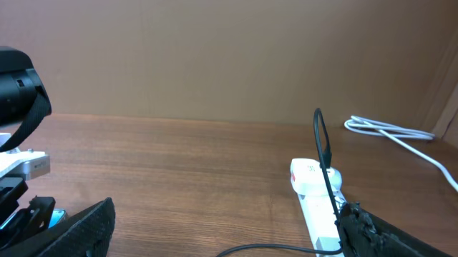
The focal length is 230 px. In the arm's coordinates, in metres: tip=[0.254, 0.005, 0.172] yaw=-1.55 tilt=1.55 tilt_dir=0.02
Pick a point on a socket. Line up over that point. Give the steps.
Socket: pixel (315, 203)
Where the gripper would land: below the picture
Offset right in the picture: about 0.135 m
Offset up in the picture: about 0.183 m
Picture right, in the arm's axes = (cos(yaw), sin(yaw)) = (cos(-1.55), sin(-1.55)) = (0.021, -1.000)
Picture up, in the arm's axes = (-sin(yaw), cos(yaw)) = (1.000, 0.021)
Move = offset right * picture right + offset up * picture up = 0.135 * (0.021, -1.000) + 0.183 * (1.000, 0.021) = (0.186, -0.131) m
Target = tip + move = (0.254, 0.005) + (0.186, -0.131) = (0.440, -0.126) m
Length of the move = sqrt(0.186^2 + (-0.131)^2) = 0.228 m
Lined up already (within 0.02 m)? 0.228 >= 0.02, so no
